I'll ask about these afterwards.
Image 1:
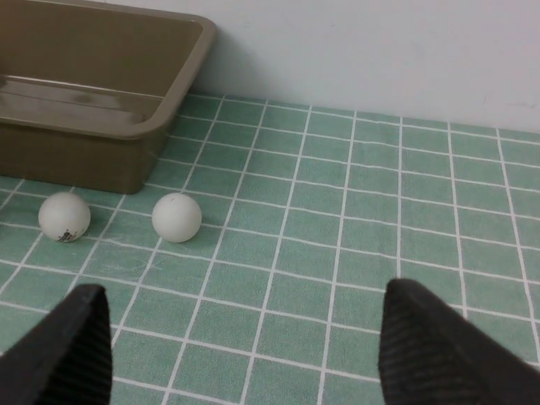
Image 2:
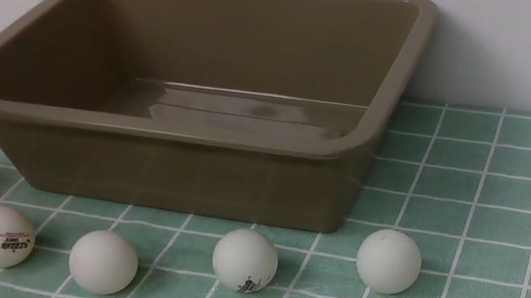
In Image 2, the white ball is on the right.
